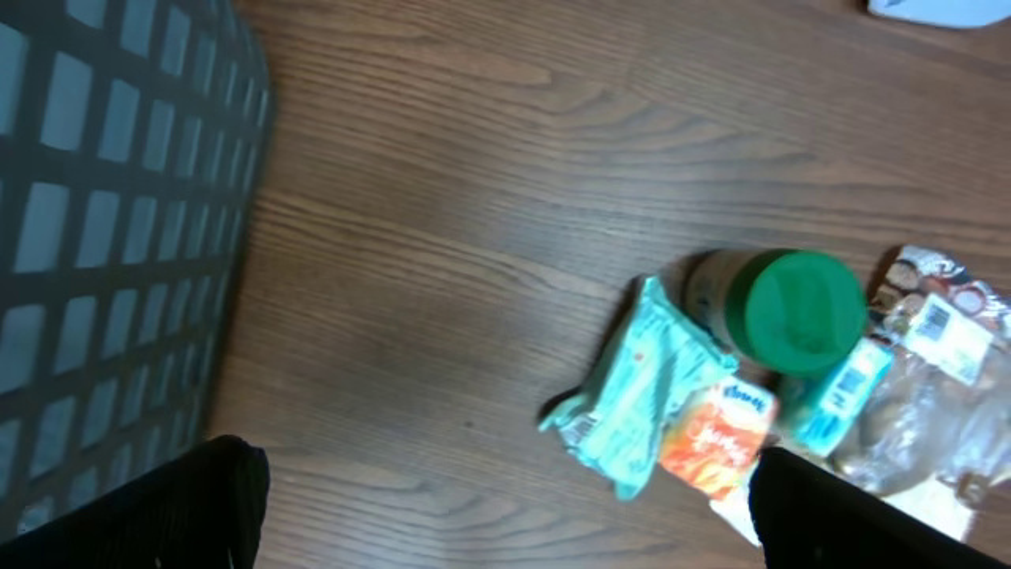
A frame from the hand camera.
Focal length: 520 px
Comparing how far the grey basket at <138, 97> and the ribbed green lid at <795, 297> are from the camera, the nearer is the grey basket.
